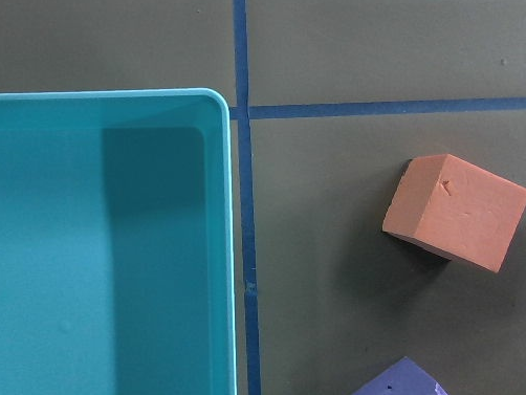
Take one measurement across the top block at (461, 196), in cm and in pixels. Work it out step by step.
Real size ≈ 6.4 cm
Opposite edges: (438, 253), (475, 166)
Size in pixels = sqrt((475 - 438)^2 + (253 - 166)^2) = 95 px
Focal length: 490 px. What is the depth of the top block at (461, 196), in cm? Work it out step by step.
Depth = focal length * real size / size in pixels = 490 * 6.4 / 95 = 33.0 cm
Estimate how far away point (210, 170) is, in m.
0.37
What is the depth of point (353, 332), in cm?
38.2
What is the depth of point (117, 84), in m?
0.37
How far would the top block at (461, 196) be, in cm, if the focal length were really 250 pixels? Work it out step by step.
Depth = focal length * real size / size in pixels = 250 * 6.4 / 95 = 16.8 cm
